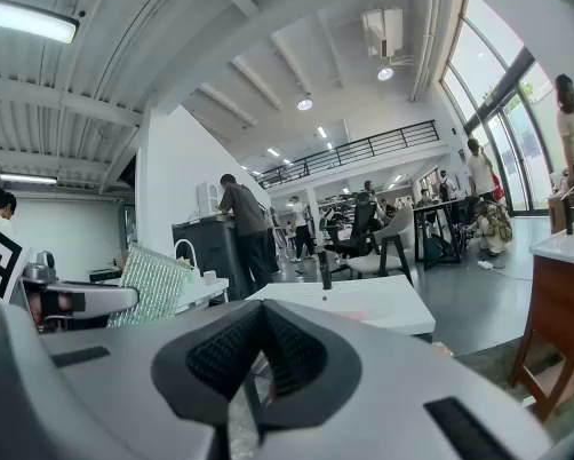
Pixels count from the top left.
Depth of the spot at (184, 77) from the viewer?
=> around 103.0 centimetres
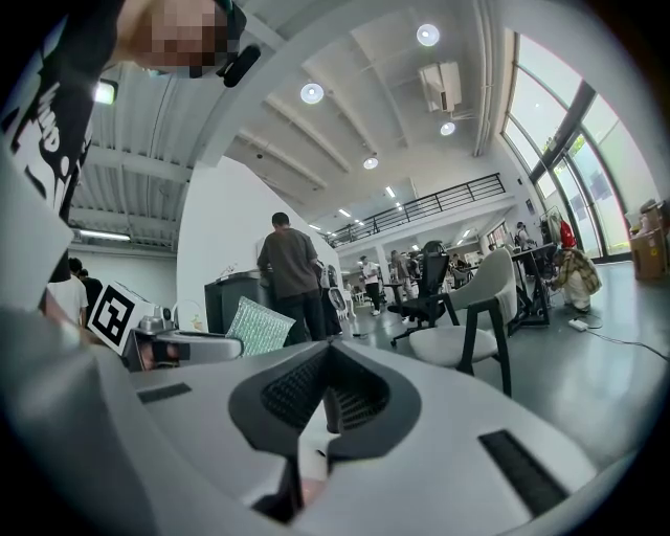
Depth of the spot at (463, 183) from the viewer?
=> around 383.2 centimetres
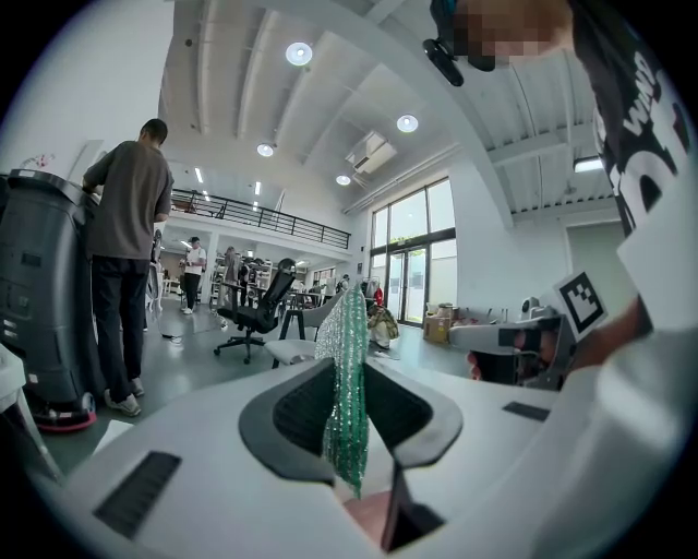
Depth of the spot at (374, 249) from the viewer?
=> around 566.9 centimetres
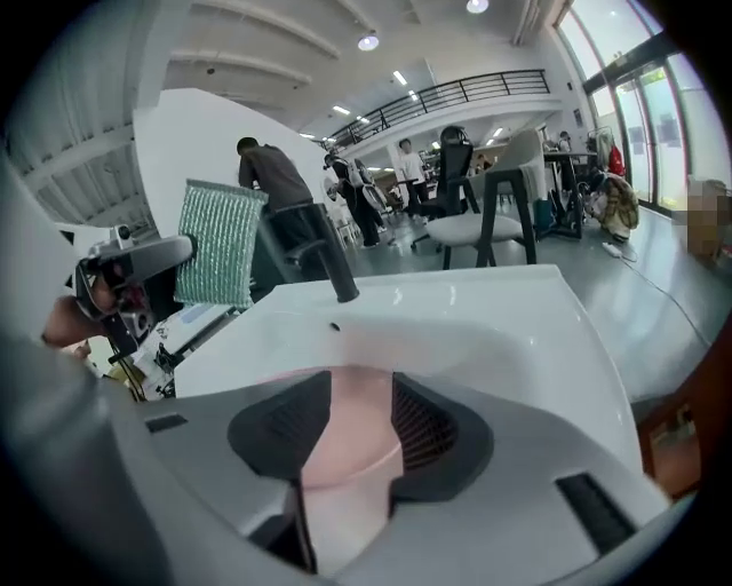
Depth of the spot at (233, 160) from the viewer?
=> around 169.1 centimetres
